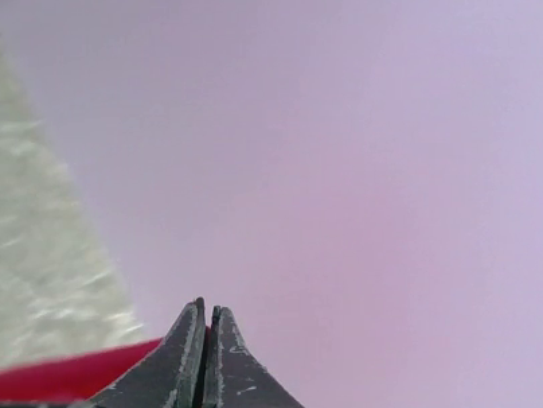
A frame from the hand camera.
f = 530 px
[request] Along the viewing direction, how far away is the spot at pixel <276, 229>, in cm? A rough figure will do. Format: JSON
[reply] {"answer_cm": 68}
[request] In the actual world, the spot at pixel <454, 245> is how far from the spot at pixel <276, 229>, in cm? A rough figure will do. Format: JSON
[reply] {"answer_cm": 21}
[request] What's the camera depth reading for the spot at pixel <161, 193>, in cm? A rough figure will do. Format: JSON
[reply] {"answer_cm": 71}
